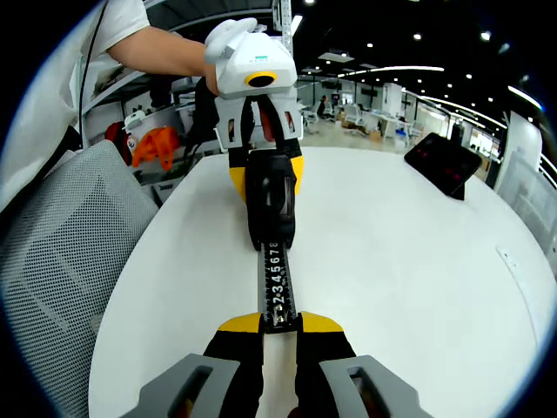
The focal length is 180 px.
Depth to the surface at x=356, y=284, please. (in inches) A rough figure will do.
About 6 inches.

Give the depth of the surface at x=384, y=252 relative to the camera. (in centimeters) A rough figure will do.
The surface at x=384, y=252 sits about 18 centimeters away.

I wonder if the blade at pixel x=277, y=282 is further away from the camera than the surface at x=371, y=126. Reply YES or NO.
NO

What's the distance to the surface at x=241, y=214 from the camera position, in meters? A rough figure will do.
0.25 meters or so.

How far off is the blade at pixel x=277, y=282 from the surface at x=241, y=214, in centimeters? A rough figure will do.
I'd say 14 centimeters.

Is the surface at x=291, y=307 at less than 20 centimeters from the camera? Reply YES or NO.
YES

